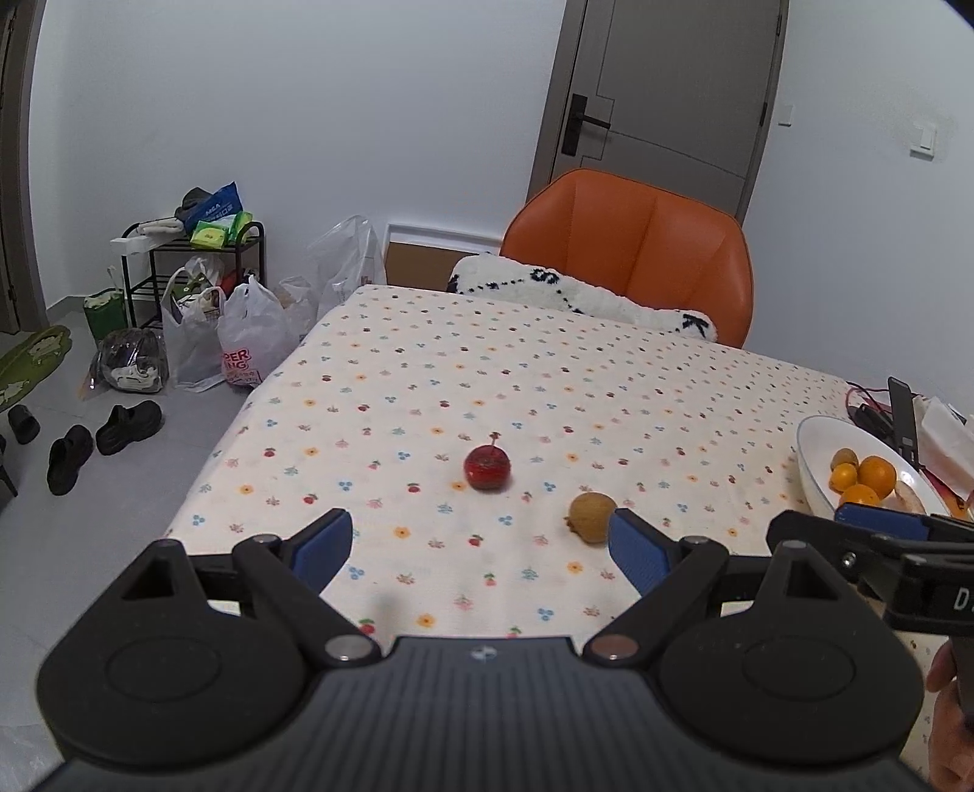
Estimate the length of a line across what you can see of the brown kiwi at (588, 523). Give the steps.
Physical size ≈ 2.8 cm
Opposite edges: (584, 542), (596, 492)
Size in the image = √((596 − 584)² + (542 − 492)²) = 51 px
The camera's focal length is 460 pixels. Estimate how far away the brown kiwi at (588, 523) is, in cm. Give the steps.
Distance from the camera = focal length × physical size ÷ size in the image = 460 × 2.8 ÷ 51 = 25.3 cm
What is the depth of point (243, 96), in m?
1.247
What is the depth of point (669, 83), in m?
1.245
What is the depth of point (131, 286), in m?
1.501
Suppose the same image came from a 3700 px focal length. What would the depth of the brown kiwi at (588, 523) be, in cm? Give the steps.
Distance from the camera = focal length × physical size ÷ size in the image = 3700 × 2.8 ÷ 51 = 203.1 cm
